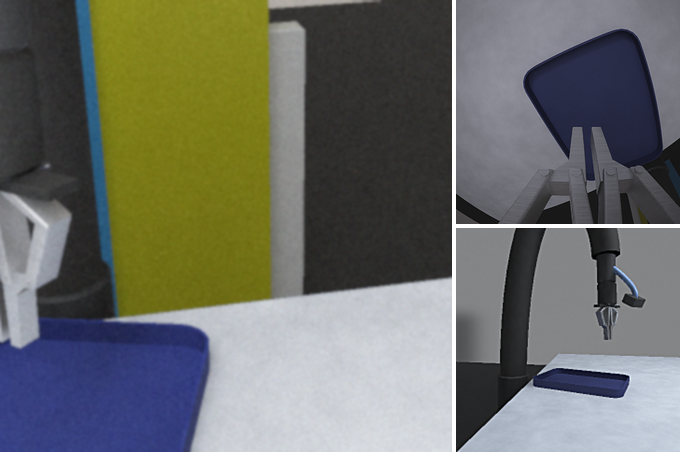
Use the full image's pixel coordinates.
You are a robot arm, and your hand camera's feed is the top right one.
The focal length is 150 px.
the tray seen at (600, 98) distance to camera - 23.0cm
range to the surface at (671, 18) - 16.3cm
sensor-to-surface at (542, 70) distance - 21.6cm
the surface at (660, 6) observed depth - 15.7cm
